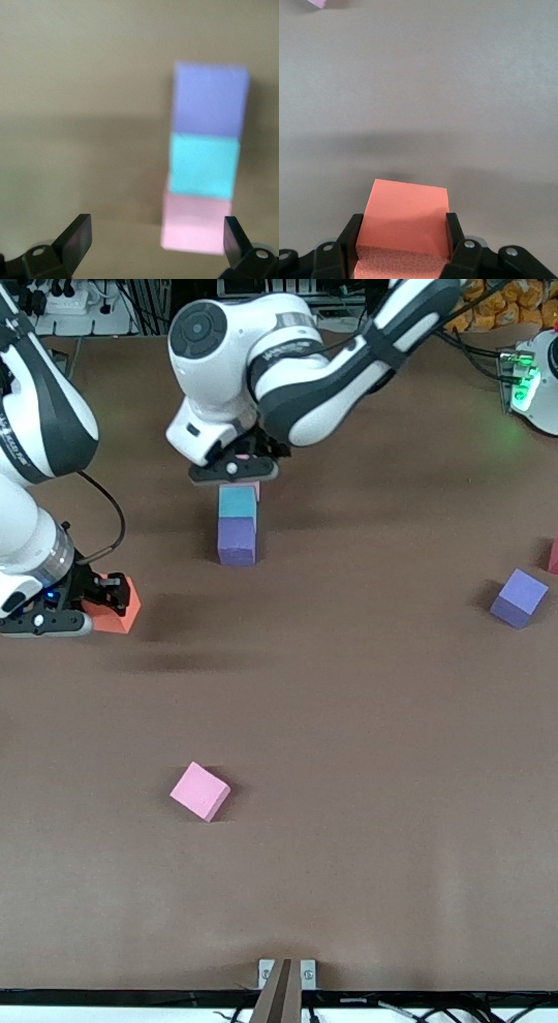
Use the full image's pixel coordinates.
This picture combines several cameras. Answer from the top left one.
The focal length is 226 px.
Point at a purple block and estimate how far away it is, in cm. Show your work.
Pixel: (209, 100)
Endpoints: (173, 97), (245, 102)
Apparent span = sqrt((245 - 173)^2 + (102 - 97)^2) = 72 px
Real span ≈ 6.1 cm
Depth = focal length * real span / apparent span = 226 * 6.1 / 72 = 19.1 cm
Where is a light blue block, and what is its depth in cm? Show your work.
Pixel: (204, 165)
Endpoints: (170, 163), (236, 169)
Apparent span = sqrt((236 - 170)^2 + (169 - 163)^2) = 66 px
Real span ≈ 6.0 cm
Depth = focal length * real span / apparent span = 226 * 6.0 / 66 = 20.5 cm
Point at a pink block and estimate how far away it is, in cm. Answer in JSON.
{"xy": [195, 224], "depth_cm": 22.4}
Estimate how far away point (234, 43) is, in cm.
22.5
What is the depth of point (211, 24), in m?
0.22
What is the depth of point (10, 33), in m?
0.24
